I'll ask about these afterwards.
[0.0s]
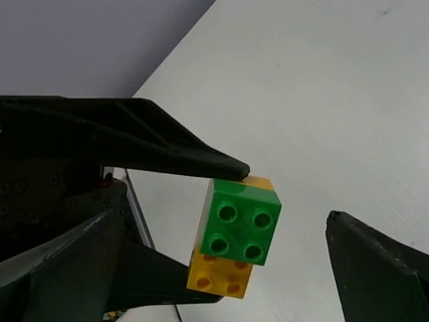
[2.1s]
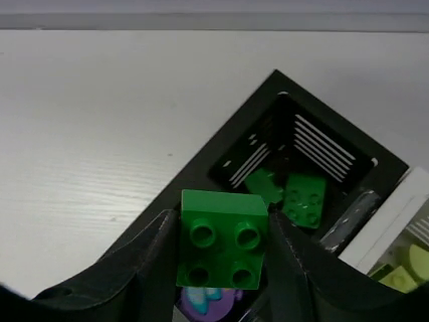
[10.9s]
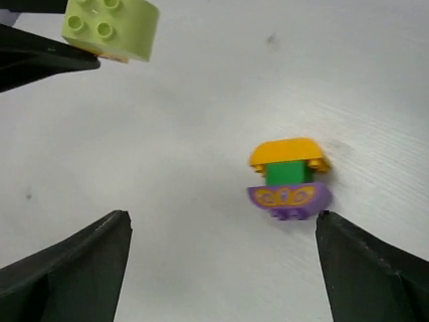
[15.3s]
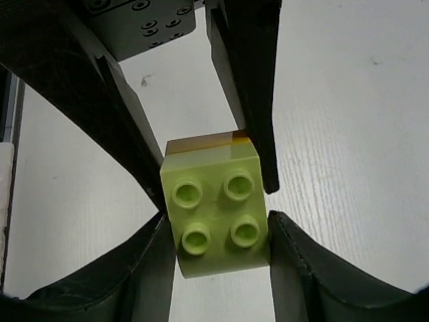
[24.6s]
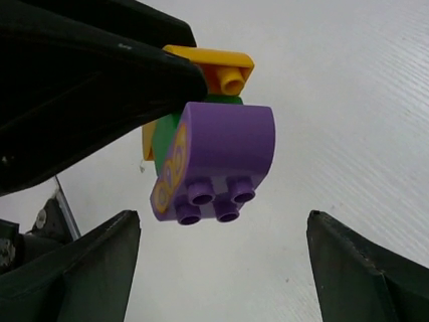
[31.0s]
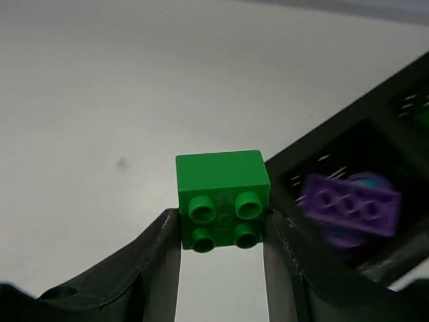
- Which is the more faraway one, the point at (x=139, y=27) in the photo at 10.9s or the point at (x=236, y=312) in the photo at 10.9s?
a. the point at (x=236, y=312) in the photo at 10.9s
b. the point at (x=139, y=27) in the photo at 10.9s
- a. the point at (x=236, y=312) in the photo at 10.9s
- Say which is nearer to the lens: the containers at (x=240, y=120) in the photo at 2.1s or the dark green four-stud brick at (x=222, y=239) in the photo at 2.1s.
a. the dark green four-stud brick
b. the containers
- a. the dark green four-stud brick
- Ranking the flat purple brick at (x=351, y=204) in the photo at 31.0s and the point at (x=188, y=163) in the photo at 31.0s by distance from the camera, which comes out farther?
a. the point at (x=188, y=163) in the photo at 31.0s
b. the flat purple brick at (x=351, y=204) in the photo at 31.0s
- b. the flat purple brick at (x=351, y=204) in the photo at 31.0s
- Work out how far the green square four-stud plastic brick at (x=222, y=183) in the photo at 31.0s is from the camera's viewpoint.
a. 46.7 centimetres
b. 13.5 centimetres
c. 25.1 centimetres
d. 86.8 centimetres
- b. 13.5 centimetres
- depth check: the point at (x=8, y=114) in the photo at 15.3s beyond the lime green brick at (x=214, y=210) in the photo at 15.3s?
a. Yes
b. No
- a. Yes
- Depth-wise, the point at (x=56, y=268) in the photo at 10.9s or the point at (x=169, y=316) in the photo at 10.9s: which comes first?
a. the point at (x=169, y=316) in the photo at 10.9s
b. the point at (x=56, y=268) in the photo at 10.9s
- b. the point at (x=56, y=268) in the photo at 10.9s
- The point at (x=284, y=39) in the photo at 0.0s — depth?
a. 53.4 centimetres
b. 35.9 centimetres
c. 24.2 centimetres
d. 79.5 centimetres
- a. 53.4 centimetres
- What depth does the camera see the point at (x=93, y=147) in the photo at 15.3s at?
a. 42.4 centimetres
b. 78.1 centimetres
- a. 42.4 centimetres
